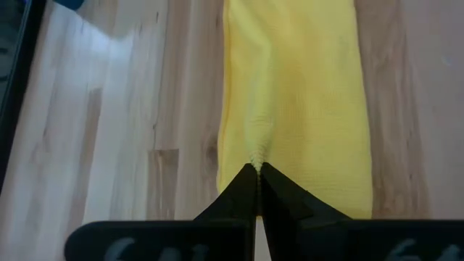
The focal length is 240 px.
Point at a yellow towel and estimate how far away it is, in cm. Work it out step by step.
Position in the image: (293, 124)
Edge pixels: (223, 109), (365, 109)
Span in the image = 365 − 223 = 142 px
True span ≈ 9.8 cm
Distance from the camera = focal length × true span ÷ span in the image = 240 × 9.8 ÷ 142 = 16.6 cm
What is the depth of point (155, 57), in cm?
25.7
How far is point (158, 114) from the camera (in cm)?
23.7
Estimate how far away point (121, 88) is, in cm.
27.5
